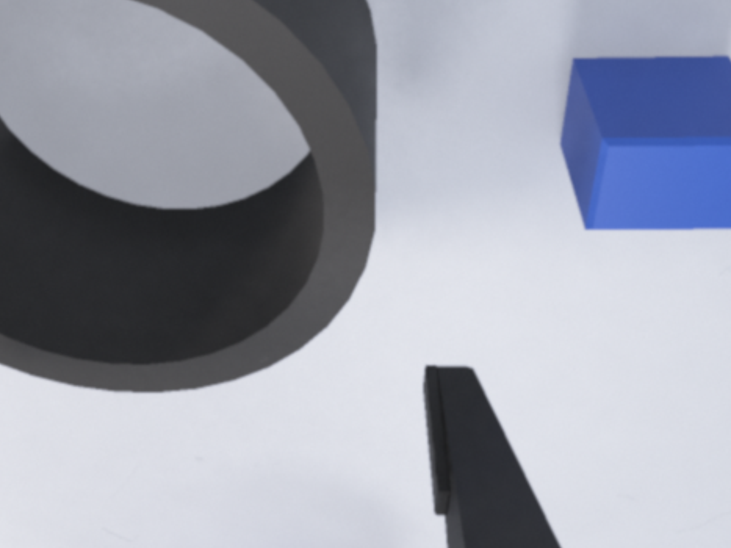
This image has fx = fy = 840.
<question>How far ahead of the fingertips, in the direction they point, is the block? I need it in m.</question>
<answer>0.019 meters.</answer>
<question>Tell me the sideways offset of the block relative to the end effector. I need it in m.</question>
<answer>0.081 meters to the right.</answer>
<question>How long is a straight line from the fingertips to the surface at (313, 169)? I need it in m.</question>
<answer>0.048 meters.</answer>
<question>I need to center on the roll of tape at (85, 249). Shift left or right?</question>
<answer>Left.</answer>
